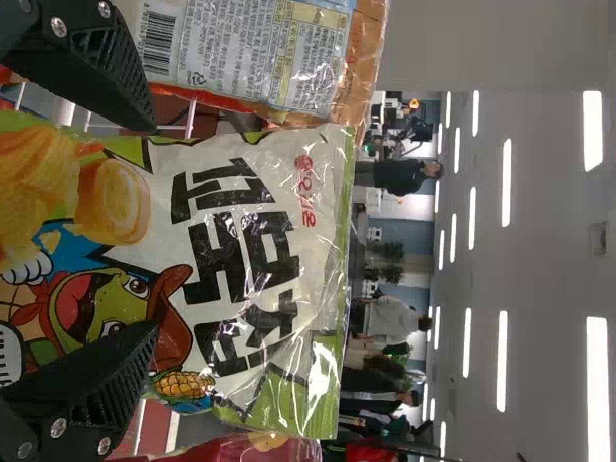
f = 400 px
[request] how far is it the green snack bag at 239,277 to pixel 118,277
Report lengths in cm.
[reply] approximately 5.2 centimetres
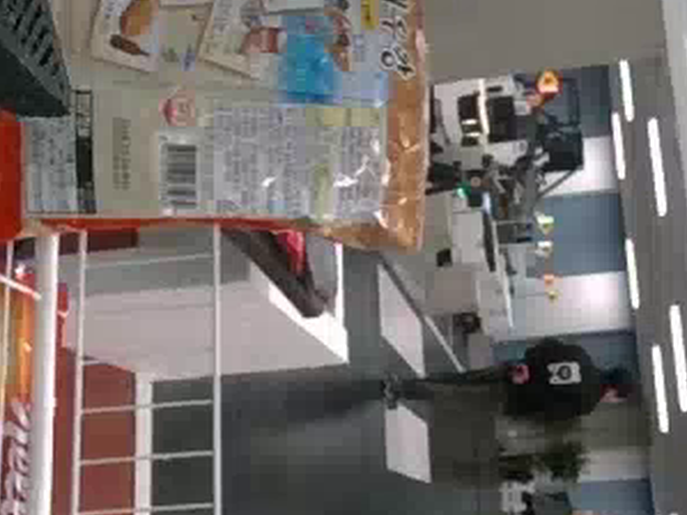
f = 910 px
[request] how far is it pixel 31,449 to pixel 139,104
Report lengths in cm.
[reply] approximately 19.3 centimetres
